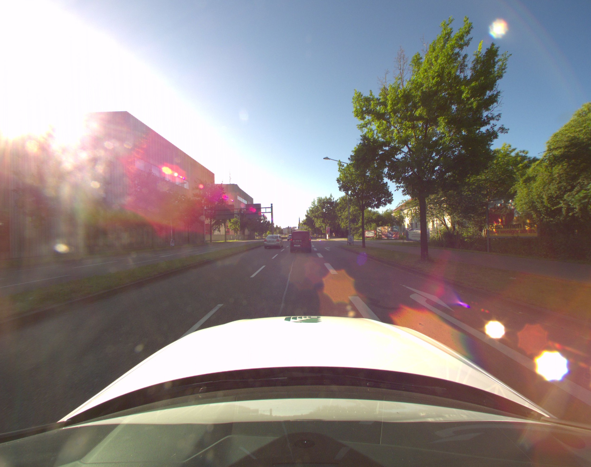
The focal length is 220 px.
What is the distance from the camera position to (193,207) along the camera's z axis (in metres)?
39.1

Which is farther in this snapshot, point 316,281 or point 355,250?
point 355,250

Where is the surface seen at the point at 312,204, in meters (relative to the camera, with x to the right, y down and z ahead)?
(2.93, -6.02, 49.19)

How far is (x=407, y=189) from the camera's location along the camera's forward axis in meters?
10.1

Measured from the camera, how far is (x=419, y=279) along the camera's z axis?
23.7 ft

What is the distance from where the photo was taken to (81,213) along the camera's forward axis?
19576mm

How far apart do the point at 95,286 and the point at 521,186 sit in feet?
63.1

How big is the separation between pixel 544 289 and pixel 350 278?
15.4 feet

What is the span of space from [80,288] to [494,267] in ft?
42.3

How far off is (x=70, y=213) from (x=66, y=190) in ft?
6.47

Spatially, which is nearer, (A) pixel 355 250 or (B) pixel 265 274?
(B) pixel 265 274

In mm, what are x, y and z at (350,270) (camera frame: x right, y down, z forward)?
(2067, 1536, 8947)

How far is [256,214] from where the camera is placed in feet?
156

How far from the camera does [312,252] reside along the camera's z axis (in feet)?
61.2

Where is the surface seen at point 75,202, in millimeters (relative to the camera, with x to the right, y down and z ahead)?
(-19329, -2500, 19055)

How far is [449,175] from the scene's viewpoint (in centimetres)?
902

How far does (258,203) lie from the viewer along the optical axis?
156 ft

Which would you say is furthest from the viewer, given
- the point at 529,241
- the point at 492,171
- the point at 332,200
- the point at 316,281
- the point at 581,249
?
the point at 332,200

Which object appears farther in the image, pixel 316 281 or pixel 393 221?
pixel 393 221

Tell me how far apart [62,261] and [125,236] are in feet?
61.7

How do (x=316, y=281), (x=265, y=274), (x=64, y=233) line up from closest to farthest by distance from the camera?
1. (x=316, y=281)
2. (x=265, y=274)
3. (x=64, y=233)

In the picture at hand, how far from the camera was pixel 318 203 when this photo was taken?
49.2 metres

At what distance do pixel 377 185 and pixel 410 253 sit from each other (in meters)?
6.26
